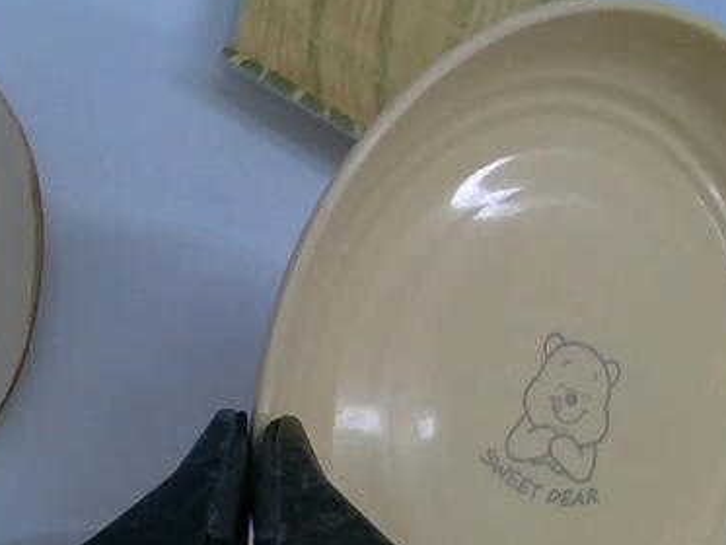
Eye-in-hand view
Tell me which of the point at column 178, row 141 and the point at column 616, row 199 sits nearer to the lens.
point at column 616, row 199
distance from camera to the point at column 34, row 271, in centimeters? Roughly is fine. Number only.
27
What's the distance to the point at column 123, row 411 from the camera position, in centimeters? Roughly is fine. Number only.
29
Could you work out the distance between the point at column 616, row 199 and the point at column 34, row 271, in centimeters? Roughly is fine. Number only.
20
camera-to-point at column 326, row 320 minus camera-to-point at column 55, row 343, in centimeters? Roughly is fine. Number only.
-13
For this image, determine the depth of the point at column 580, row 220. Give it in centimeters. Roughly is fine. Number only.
20
